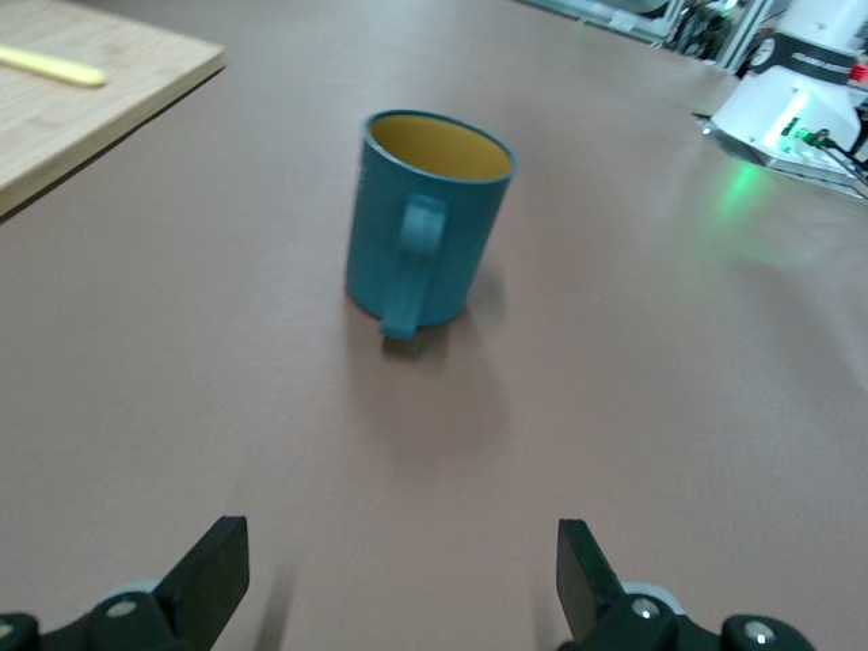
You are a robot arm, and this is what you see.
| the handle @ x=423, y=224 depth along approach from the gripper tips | 7.8 cm |
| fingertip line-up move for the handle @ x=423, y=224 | Right 0.4 cm and up 10.3 cm |
